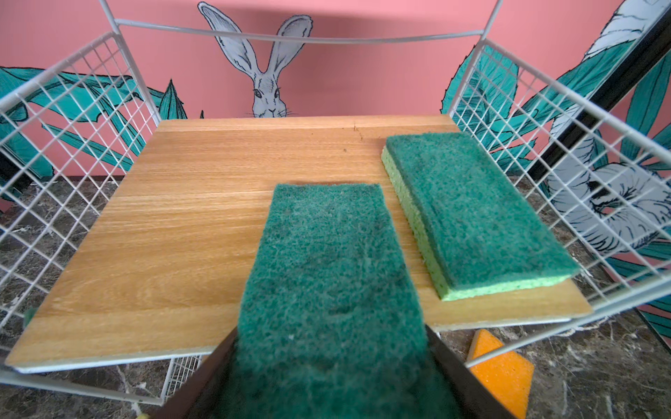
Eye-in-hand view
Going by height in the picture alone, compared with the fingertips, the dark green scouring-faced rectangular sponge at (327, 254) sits higher.
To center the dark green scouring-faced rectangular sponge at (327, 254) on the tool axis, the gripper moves 0.0 inches right and 0.8 inches up.
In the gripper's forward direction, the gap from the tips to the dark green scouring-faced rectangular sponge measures 1.0 inches.
